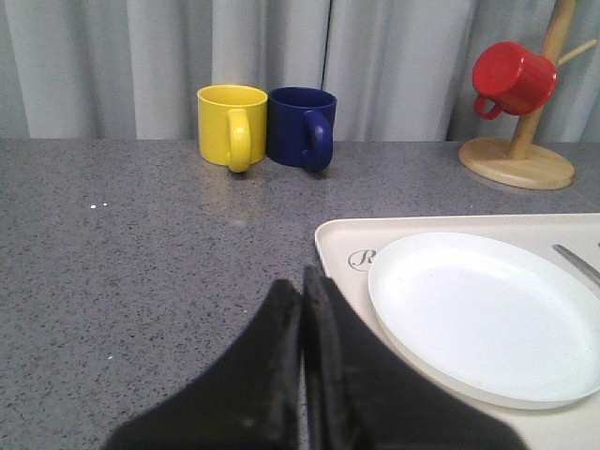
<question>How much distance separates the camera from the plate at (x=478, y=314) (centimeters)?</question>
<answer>37.2 centimeters</answer>
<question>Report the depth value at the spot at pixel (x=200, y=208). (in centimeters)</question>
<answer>49.0 centimeters</answer>
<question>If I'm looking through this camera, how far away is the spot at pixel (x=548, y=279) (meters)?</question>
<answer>0.398 meters</answer>
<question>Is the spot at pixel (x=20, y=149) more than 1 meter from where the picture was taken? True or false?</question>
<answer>false</answer>
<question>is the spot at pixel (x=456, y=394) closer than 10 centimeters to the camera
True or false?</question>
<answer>false</answer>
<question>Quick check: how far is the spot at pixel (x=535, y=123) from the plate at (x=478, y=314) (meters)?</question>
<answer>0.351 meters</answer>
